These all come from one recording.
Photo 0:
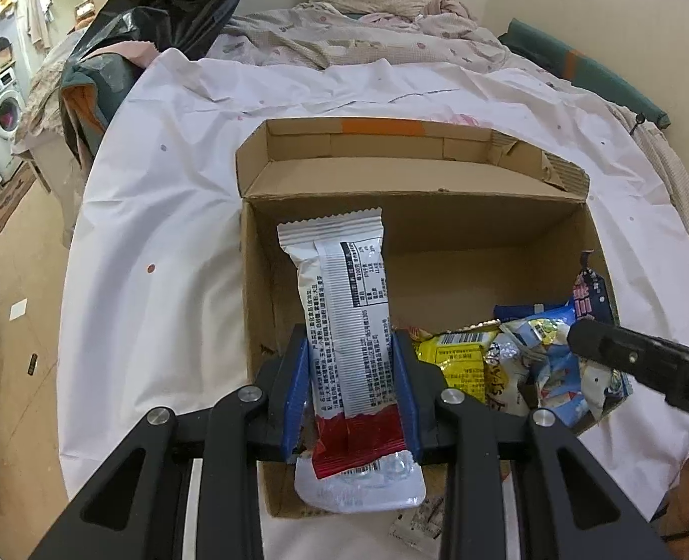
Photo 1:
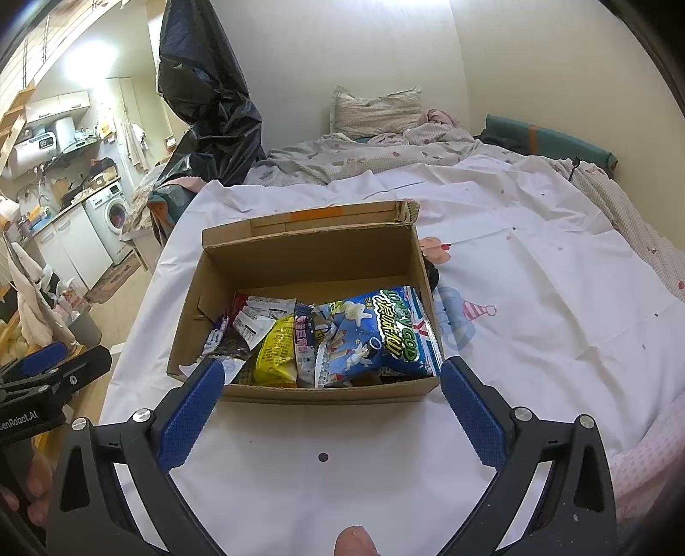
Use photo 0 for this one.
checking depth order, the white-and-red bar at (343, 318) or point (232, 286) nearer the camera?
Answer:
white-and-red bar at (343, 318)
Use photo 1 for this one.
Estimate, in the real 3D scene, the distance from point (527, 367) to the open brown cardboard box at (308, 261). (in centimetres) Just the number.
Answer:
31.8
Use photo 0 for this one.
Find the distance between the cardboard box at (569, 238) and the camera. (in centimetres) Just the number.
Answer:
23.3
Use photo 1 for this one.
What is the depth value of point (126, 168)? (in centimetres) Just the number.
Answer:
208.2
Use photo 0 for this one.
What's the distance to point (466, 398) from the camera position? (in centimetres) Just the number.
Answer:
7.6
